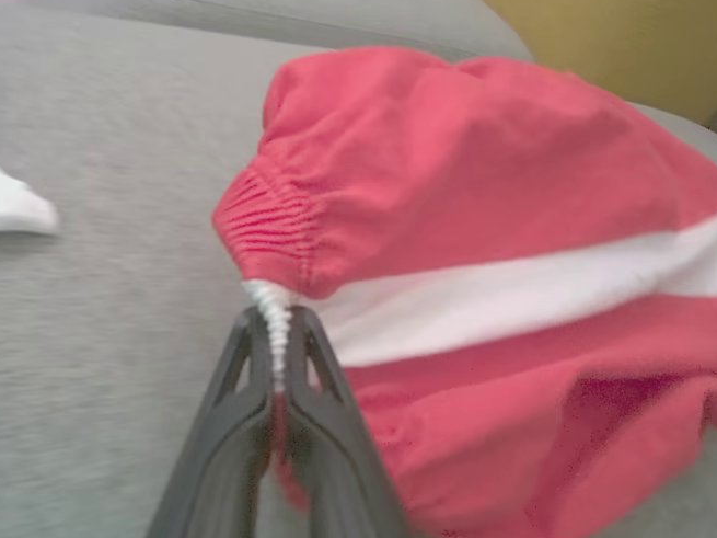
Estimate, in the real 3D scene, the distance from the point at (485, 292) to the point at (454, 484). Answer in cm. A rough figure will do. about 5cm
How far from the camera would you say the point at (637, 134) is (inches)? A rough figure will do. about 7in
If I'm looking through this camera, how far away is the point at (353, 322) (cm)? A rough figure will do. about 13cm
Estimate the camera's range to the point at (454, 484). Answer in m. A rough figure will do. about 0.12m
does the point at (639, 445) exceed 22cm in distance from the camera no
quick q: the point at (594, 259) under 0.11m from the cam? no
